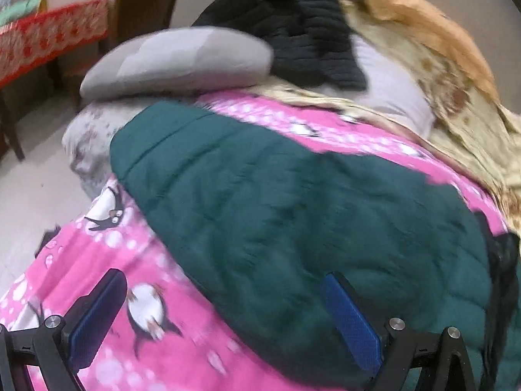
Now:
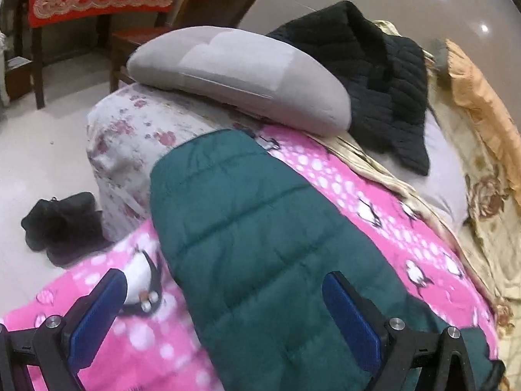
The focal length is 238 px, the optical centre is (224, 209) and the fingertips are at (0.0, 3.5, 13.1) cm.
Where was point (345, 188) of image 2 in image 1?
[276, 117]
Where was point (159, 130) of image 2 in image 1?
[115, 126]
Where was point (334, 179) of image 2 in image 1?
[264, 113]
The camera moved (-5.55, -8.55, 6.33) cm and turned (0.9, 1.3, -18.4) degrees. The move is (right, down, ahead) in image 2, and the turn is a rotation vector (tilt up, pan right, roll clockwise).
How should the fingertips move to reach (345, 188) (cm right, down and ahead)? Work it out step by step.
Same point in image 1: (276, 117)
Lens distortion: too large to triangulate
Depth by eye ≈ 31.8 cm
Right of the camera ≈ 17.9 cm
Down from the camera ≈ -3.1 cm
Offset = (right, down, depth) − fingertips = (17.9, -3.1, 31.8) − (0.0, 3.5, 13.1) = (17.9, -6.6, 18.7) cm
Would the fingertips close on that exact spot? no
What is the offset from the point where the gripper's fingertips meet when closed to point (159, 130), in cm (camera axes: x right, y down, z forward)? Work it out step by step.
Same point in image 1: (115, 126)
Lens distortion: too large to triangulate
Depth by eye ≈ 31.1 cm
Right of the camera ≈ -9.1 cm
Down from the camera ≈ -11.0 cm
Offset = (right, down, depth) − fingertips = (-9.1, -11.0, 31.1) − (0.0, 3.5, 13.1) = (-9.1, -14.5, 18.0) cm
Would the fingertips close on that exact spot? no
